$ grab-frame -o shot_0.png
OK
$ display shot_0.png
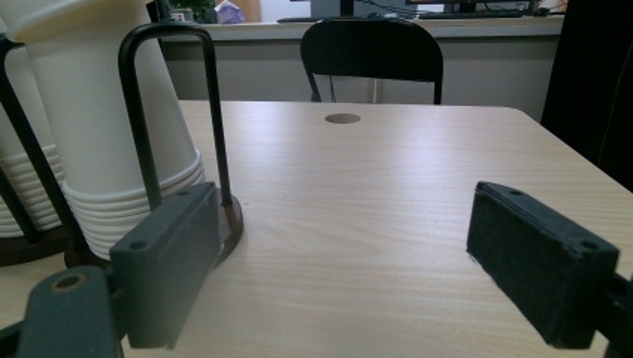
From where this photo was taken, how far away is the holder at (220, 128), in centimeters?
21.3 centimetres
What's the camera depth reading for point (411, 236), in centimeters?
21.5 centimetres
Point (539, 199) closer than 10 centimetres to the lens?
No
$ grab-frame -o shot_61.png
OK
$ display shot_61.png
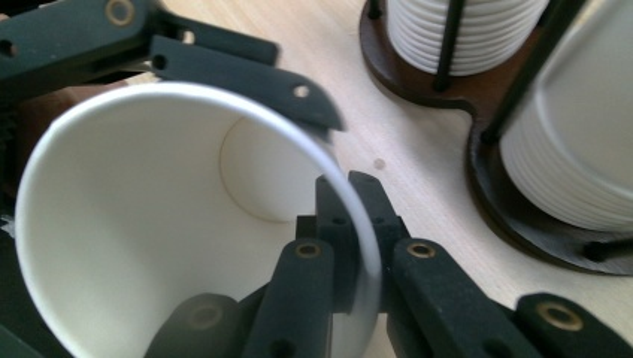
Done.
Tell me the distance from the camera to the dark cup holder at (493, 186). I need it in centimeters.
15.4 centimetres
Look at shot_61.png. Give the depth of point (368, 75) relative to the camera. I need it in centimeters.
19.8 centimetres
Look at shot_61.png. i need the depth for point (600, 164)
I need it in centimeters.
10.2 centimetres
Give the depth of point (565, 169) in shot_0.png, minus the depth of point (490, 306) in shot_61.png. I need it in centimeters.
24.3 centimetres
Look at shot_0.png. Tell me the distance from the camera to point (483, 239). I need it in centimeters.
8.7 centimetres
